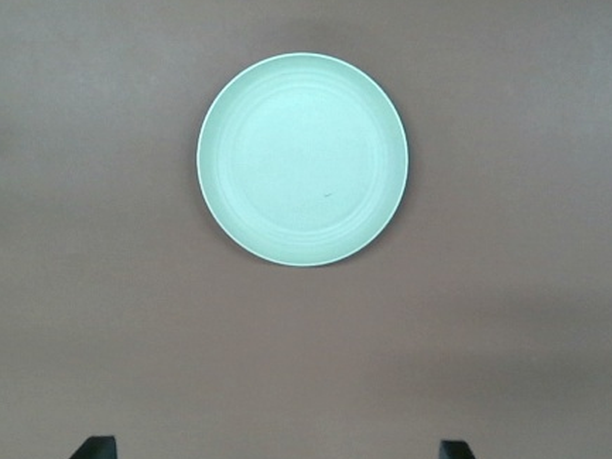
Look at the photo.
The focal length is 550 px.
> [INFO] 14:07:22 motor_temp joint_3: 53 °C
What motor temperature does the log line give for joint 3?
53 °C
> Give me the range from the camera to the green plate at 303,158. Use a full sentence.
By my estimate, the green plate at 303,158 is 60.0 cm from the camera.
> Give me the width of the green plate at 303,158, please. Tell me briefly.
The width of the green plate at 303,158 is 22.7 cm.
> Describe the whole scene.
The camera looks down on a plain brownish-grey surface with a round, pale green plate in the upper middle. The plate is empty apart from a small dark mark. Two dark tips, probably the gripper's fingers, poke in at the bottom edge, one towards the left and one towards the right.
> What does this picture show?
A pale green round plate lies on a plain brownish-grey surface, seen from above.
